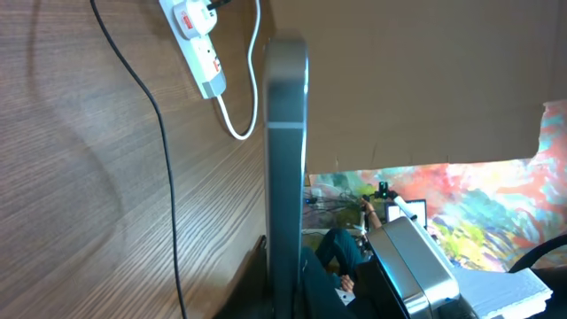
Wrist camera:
Prompt: What is the depth value of the spot at (x=252, y=210)?
Response: about 63.0 cm

Prompt: Which object has the greater depth, the phone at (x=285, y=151) or the spot at (x=420, y=160)?
Response: the spot at (x=420, y=160)

Prompt: Range to the white socket at (x=197, y=40)?
Response: about 44.7 cm

Prompt: Where along the depth axis is the spot at (x=469, y=156), counting from the camera?
Response: about 81.7 cm

Prompt: Out of the spot at (x=174, y=137) and the spot at (x=278, y=294), which one is the farther away?
Response: the spot at (x=174, y=137)

Prompt: From this vantage point, how far off is the spot at (x=472, y=119)?
Response: about 77.2 cm

